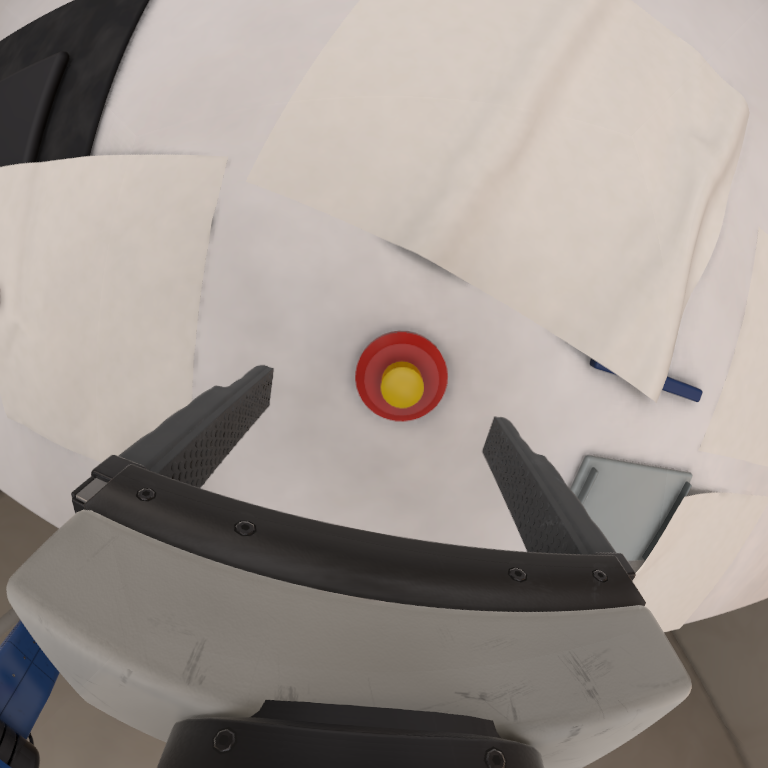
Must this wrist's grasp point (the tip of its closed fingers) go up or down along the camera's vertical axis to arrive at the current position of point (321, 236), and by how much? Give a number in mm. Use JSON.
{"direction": "up", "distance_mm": 118}

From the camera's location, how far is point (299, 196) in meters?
0.229

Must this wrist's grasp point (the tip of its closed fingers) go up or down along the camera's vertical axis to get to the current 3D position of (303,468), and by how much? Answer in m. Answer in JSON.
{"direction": "down", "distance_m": 0.054}

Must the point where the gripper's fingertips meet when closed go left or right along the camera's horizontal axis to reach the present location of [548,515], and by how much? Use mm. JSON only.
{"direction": "right", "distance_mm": 62}

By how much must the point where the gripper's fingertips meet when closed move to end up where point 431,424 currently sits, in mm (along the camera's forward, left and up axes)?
(70, -38, -15)

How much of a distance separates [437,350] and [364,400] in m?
0.063

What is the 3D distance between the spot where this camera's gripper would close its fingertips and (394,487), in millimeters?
113

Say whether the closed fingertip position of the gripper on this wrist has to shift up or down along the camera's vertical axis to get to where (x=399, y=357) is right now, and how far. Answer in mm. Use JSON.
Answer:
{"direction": "up", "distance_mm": 34}

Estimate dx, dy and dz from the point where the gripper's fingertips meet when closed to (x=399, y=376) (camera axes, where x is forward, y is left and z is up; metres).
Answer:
(0.026, -0.011, 0.021)

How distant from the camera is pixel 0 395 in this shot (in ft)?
0.886

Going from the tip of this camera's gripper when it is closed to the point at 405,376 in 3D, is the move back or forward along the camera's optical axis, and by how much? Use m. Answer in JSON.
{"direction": "forward", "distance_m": 0.026}

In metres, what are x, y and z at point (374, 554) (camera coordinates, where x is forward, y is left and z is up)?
(0.069, 0.002, -0.034)

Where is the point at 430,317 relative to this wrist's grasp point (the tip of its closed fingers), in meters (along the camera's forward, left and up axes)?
(0.046, -0.034, 0.063)

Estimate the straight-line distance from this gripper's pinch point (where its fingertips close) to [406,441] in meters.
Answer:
0.083

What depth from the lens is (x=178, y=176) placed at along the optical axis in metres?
0.221

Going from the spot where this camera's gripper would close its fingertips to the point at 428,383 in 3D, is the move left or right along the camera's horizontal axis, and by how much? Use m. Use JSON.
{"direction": "right", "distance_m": 0.033}

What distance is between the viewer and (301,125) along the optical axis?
0.698 feet

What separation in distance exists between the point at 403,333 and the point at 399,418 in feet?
0.204

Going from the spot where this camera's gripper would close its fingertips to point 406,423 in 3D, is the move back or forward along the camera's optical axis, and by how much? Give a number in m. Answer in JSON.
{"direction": "forward", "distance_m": 0.070}

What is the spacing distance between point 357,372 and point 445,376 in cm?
6.2
